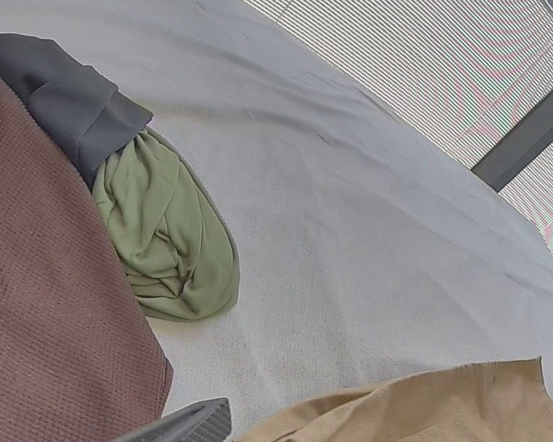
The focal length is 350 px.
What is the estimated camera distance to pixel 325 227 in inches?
15.64

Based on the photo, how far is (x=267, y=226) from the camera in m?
0.347

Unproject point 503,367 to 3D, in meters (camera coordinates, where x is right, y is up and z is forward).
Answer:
(0.267, -0.184, 0.350)

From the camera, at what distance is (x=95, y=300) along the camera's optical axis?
193 millimetres

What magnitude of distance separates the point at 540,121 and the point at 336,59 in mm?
876

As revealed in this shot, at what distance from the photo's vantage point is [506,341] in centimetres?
43.6

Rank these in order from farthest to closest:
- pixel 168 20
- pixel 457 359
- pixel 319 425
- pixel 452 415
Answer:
pixel 168 20 > pixel 457 359 > pixel 452 415 > pixel 319 425

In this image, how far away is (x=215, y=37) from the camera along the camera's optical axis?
60.1 centimetres

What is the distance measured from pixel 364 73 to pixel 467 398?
1.134 meters

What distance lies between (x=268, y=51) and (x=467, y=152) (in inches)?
40.77

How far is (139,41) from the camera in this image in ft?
1.429

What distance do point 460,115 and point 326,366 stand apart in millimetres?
1305

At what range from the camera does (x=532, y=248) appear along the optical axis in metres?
0.993

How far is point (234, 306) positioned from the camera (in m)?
0.266

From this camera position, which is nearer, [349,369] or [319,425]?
[319,425]

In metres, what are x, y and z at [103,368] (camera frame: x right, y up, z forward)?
(-0.090, -0.072, 0.171)

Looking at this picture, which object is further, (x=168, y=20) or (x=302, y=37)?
(x=302, y=37)

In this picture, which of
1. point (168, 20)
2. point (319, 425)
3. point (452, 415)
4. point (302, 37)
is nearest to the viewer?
point (319, 425)

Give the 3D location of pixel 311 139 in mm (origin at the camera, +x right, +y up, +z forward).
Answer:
(50, 124, 536)

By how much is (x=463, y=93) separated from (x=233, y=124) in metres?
1.123

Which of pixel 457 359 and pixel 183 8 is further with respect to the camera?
pixel 183 8

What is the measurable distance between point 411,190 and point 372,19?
2.361 ft

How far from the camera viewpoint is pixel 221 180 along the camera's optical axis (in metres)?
0.354
